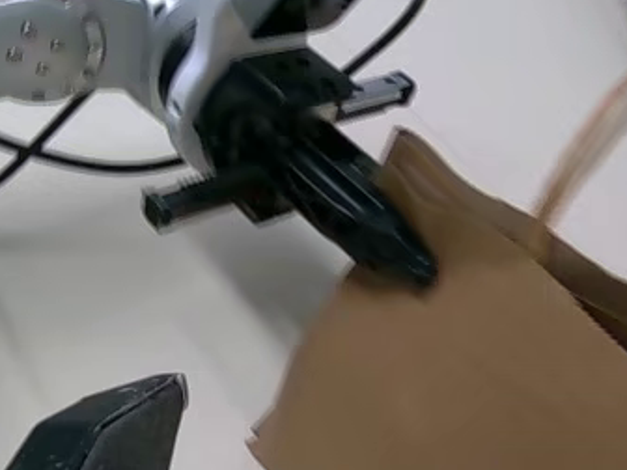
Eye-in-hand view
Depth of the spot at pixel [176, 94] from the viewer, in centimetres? 28.1 centimetres
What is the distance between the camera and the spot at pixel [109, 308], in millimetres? 360 millimetres
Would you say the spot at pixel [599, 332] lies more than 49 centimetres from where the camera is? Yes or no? no
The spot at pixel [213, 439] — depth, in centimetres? 31.6 centimetres
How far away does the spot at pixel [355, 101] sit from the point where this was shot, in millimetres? 293 millimetres
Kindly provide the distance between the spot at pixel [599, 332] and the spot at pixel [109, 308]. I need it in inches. 9.4 inches
